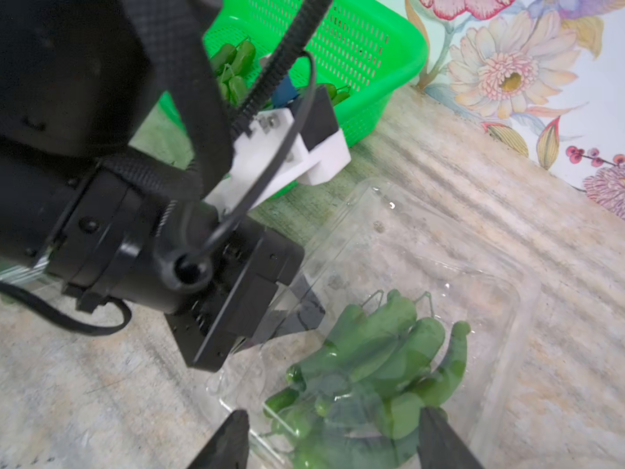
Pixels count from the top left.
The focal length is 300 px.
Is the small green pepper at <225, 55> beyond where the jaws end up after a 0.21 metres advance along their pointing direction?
Yes

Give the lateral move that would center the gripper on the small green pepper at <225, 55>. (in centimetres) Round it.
left 14

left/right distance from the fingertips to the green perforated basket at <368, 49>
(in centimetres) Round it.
right 4

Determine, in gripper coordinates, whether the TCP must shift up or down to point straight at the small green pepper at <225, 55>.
up

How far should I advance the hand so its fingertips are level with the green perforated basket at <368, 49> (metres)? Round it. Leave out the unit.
0.36

